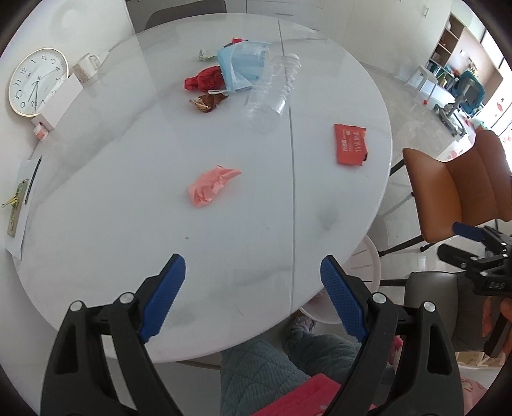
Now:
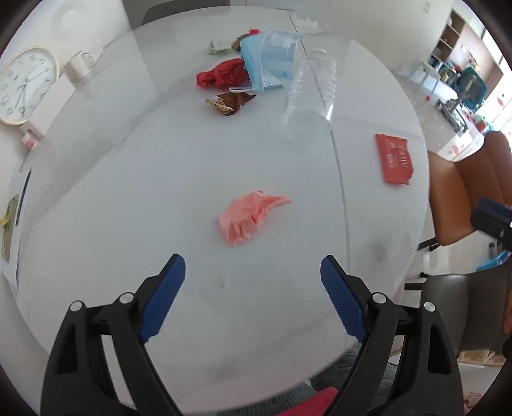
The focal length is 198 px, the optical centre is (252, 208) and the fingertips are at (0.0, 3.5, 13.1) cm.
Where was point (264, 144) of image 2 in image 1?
[231, 133]
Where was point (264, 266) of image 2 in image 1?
[219, 223]
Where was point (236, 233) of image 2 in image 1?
[200, 197]
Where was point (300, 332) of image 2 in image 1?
[247, 282]
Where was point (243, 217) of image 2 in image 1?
[205, 185]
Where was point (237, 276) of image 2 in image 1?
[198, 231]
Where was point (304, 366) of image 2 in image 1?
[255, 319]
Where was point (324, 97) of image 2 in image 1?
[281, 95]
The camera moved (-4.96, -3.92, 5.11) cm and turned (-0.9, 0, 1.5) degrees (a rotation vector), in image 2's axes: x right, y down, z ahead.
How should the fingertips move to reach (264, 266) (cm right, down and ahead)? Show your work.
Match in image 1: (219, 223)
Lens distortion: small
With the camera's turn undone = (219, 223) rotated by (0.9, 0, -1.5) degrees = (219, 221)
Shift in x = 219 - 264 = -45 px
Pixels from centre = 219 - 252 = -33 px
Depth = (focal length × move right - pixels from centre × move ahead) / shift = (198 × (-4.96) - (-33) × 5.11) / (-45) = (-982.08 - (-168.63)) / (-45) = -813.45 / (-45) = 18.1 cm
Right of the camera = (x - centre x) × depth / focal length = (264 - 252) × 18.1 / 198 = 1.1 cm
Down from the camera = (y - centre y) × depth / focal length = (266 - 208) × 18.1 / 198 = 5.3 cm
Offset = (right, down, depth) - fingertips = (1.1, 5.3, 18.1) - (0.0, 3.5, 13.1) = (1.1, 1.8, 5.0) cm
Between the fingers? no
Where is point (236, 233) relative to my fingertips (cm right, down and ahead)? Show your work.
Match in image 1: (200, 197)
Lens distortion: small
With the camera's turn undone = (200, 197) rotated by (0.9, 0, -1.5) degrees = (200, 195)
Shift in y = 195 - 233 = -38 px
Pixels from centre = 195 - 208 = -13 px
Depth = (focal length × move down - pixels from centre × move ahead) / shift = (198 × (-3.92) - (-13) × 5.11) / (-38) = (-776.16 - (-66.43)) / (-38) = -709.73 / (-38) = 18.7 cm
Right of the camera = (x - centre x) × depth / focal length = (236 - 252) × 18.7 / 198 = -1.5 cm
Down from the camera = (y - centre y) × depth / focal length = (233 - 208) × 18.7 / 198 = 2.4 cm
Offset = (right, down, depth) - fingertips = (-1.5, 2.4, 18.7) - (0.0, 3.5, 13.1) = (-1.5, -1.1, 5.6) cm
Between the fingers? no
